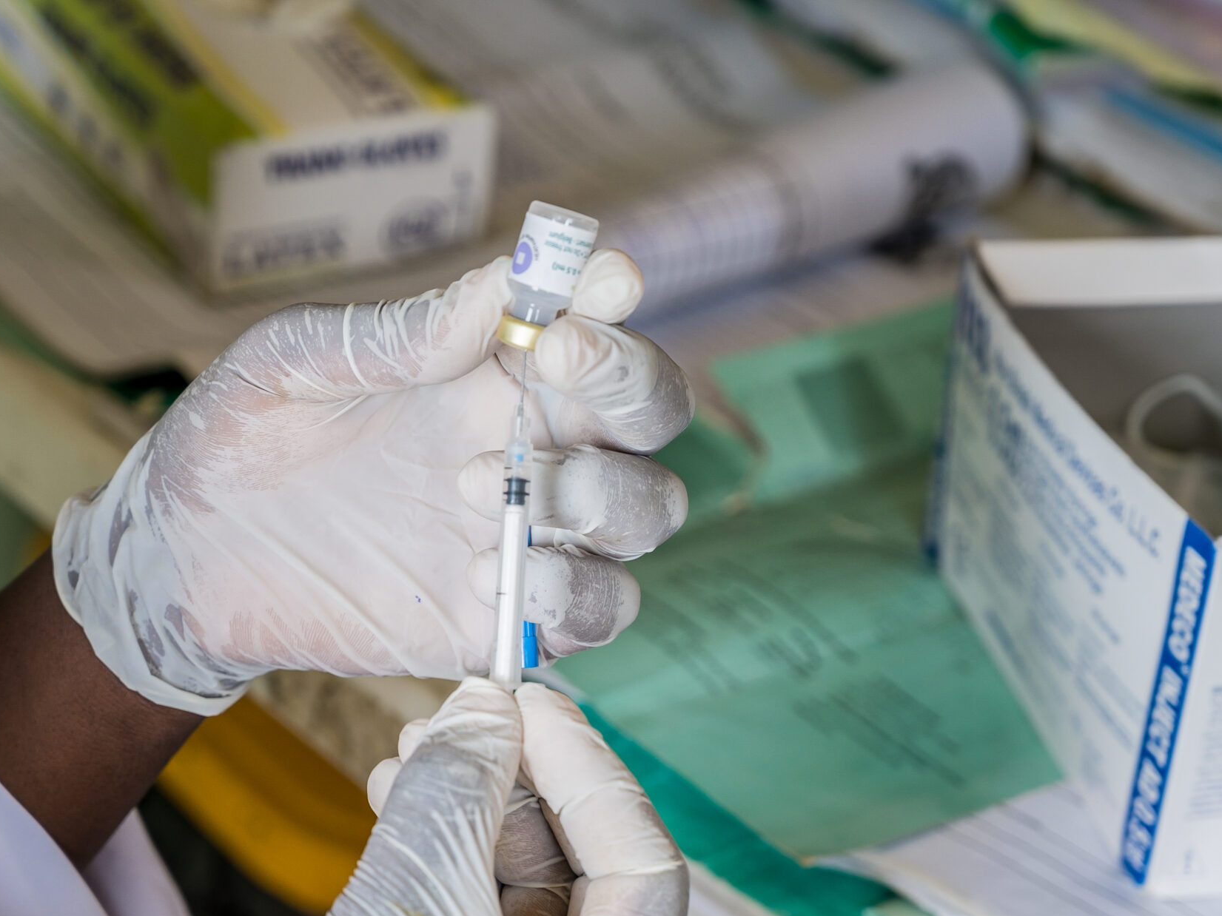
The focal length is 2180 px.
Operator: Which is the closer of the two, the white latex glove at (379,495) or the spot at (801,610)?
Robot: the white latex glove at (379,495)
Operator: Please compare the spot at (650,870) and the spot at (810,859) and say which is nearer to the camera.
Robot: the spot at (650,870)
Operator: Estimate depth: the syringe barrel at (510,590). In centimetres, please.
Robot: 53.6 cm
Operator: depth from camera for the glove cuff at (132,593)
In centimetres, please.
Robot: 59.2 cm
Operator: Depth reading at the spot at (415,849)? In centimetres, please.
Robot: 50.1 cm
